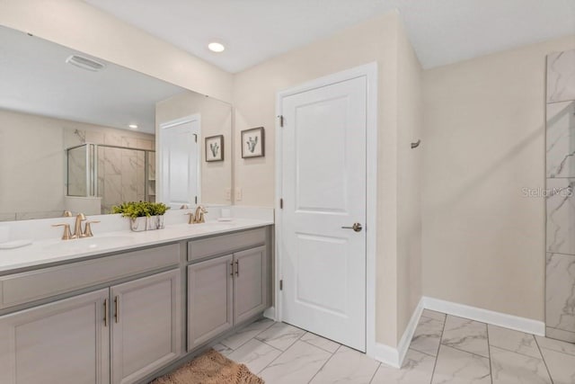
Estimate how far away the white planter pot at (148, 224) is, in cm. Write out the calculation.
Edges: (129, 225), (163, 222)
Real span ≈ 25.8 cm
Apparent span = √((163 − 129)² + (225 − 222)²) = 34 px
Focal length ≈ 270 px
Distance from the camera = focal length × real span ÷ apparent span = 270 × 25.8 ÷ 34 = 204.9 cm
